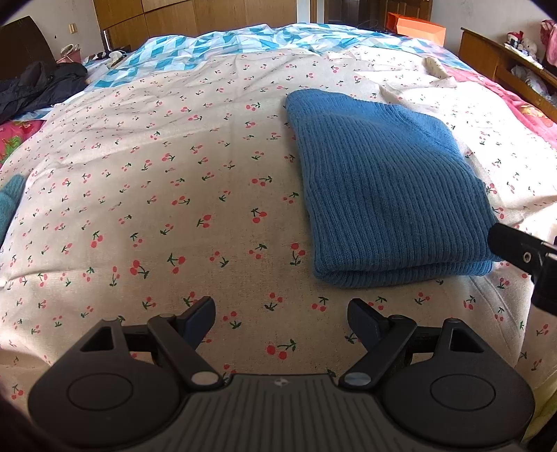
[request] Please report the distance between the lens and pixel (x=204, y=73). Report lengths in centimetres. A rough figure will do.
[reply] 41 cm, roughly.
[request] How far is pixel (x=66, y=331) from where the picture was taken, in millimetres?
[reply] 143 mm, roughly.
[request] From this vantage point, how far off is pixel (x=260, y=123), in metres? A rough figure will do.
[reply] Roughly 0.30 m from the viewpoint.
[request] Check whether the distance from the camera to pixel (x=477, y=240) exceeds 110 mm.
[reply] yes
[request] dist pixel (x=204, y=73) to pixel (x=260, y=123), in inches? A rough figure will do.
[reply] Roughly 10 in in a straight line.
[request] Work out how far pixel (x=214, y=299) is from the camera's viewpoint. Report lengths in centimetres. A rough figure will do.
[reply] It's 17 cm away.
